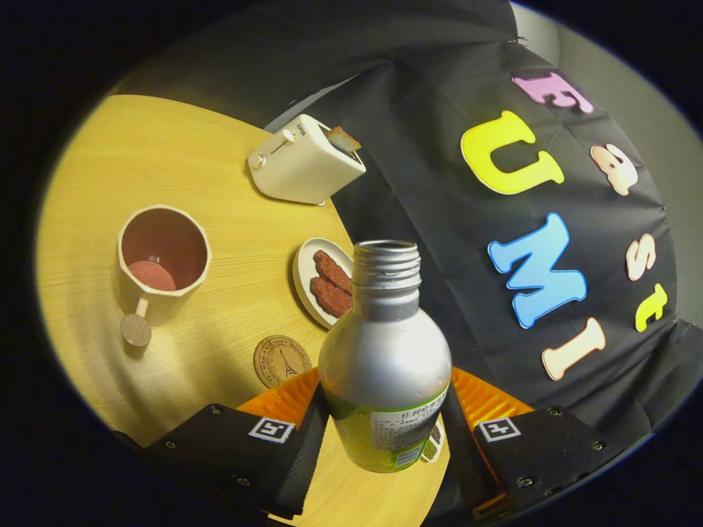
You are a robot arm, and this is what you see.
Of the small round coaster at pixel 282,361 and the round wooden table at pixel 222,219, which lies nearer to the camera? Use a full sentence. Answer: Comparing how far the small round coaster at pixel 282,361 and the round wooden table at pixel 222,219 are from the camera, the nearer is the small round coaster.
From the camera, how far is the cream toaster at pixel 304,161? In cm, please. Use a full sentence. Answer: The distance from the camera to the cream toaster at pixel 304,161 is 38.8 cm.
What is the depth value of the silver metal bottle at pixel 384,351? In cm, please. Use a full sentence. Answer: Looking through the camera, the silver metal bottle at pixel 384,351 is about 8.6 cm away.
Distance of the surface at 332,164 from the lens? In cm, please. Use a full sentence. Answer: The depth of the surface at 332,164 is 42.6 cm.
